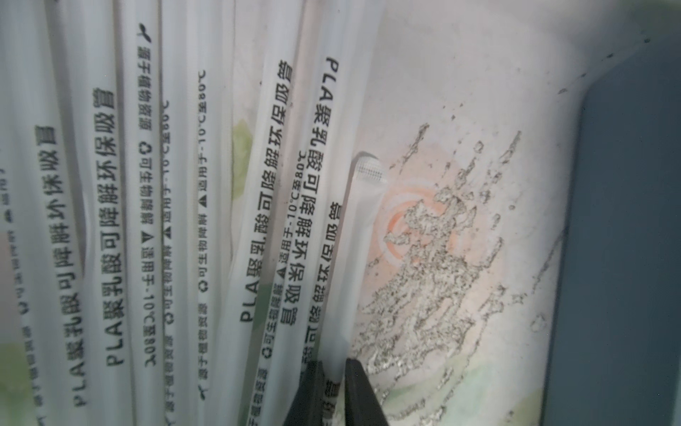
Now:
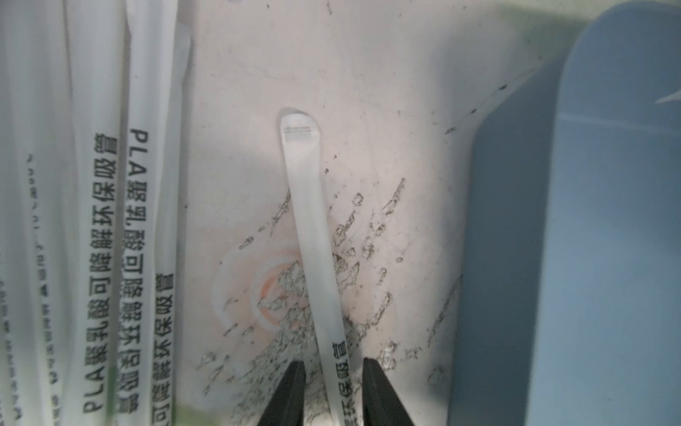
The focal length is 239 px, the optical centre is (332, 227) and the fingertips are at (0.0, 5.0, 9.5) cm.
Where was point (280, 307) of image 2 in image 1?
[404, 242]
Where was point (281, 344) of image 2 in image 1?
[402, 278]
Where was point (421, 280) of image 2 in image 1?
[530, 229]
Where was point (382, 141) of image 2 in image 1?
[503, 94]
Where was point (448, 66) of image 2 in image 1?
[564, 31]
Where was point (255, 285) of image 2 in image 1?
[383, 219]
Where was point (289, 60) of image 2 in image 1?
[427, 13]
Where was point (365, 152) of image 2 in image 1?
[488, 103]
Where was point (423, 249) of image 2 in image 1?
[533, 199]
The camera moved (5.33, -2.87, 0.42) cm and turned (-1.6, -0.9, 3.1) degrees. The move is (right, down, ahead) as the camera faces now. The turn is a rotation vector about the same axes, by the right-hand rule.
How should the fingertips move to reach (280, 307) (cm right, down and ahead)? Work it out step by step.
Same point in image 1: (404, 242)
Lens distortion: small
With the camera's turn undone = (404, 242) rotated by (1.6, 0.9, -3.1) degrees = (409, 231)
Disparity in x = 409 - 280 = 129 px
Pixels from centre = 409 - 332 = 77 px
Depth = (focal length × move right - pixels from centre × move ahead) / disparity = (239 × 5.33 - 77 × 0.42) / 129 = (1273.87 - 32.34) / 129 = 1241.53 / 129 = 9.6 cm
Right of the camera ≈ -2.1 cm
Down from the camera ≈ 3.0 cm
From the fingertips = (right, down, depth) - fingertips = (-2.1, 3.0, 9.6) - (0.0, 5.0, 9.5) = (-2.1, -2.0, 0.1) cm
If I closed now, would that point be between the fingertips? maybe
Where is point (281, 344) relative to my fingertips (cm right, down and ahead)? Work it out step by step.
Same point in image 1: (402, 278)
Lens distortion: small
With the camera's turn undone = (402, 278) rotated by (1.6, 0.9, -3.1) degrees = (408, 267)
Disparity in x = 408 - 281 = 127 px
Pixels from centre = 408 - 332 = 76 px
Depth = (focal length × move right - pixels from centre × move ahead) / disparity = (239 × 5.33 - 76 × 0.42) / 127 = (1273.87 - 31.92) / 127 = 1241.95 / 127 = 9.8 cm
Right of the camera ≈ -2.1 cm
Down from the camera ≈ 4.4 cm
From the fingertips = (right, down, depth) - fingertips = (-2.1, 4.4, 9.8) - (0.0, 5.0, 9.5) = (-2.1, -0.6, 0.3) cm
If I closed now, would that point be between the fingertips? maybe
